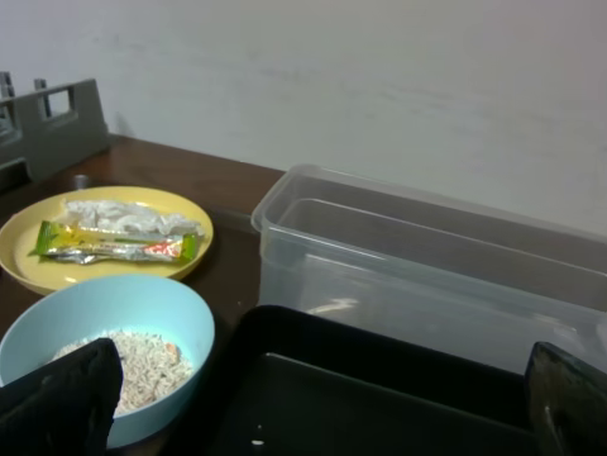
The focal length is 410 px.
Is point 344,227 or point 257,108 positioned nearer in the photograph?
point 344,227

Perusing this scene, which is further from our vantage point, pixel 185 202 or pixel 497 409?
pixel 185 202

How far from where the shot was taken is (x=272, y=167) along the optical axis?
63.7 centimetres

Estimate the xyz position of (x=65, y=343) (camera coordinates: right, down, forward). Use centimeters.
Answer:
(-16.5, 8.0, 28.8)

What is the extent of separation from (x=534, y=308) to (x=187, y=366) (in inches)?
9.21

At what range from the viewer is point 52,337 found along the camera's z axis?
28.0cm

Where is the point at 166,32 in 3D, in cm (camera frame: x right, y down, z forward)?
(-19.1, -27.3, 57.5)

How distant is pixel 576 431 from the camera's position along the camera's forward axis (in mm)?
65

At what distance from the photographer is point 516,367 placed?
0.080m

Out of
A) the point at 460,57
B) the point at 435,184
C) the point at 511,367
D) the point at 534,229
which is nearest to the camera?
the point at 511,367

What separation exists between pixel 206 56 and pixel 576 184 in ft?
1.778

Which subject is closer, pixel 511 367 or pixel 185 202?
pixel 511 367

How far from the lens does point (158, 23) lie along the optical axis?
1.876 feet

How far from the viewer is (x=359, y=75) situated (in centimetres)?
54.6

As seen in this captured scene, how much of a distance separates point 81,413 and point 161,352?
0.737 feet

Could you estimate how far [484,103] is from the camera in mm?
527

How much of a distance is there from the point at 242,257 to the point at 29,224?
20.3cm

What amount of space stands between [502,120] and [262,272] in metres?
0.409

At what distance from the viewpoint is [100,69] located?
24.42 inches

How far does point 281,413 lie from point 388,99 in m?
0.427

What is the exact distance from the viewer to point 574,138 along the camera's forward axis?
20.55 inches

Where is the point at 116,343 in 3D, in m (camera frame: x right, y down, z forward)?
(-0.132, 0.082, 0.295)

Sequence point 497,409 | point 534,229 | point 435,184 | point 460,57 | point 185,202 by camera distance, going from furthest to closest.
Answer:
point 435,184, point 460,57, point 185,202, point 534,229, point 497,409
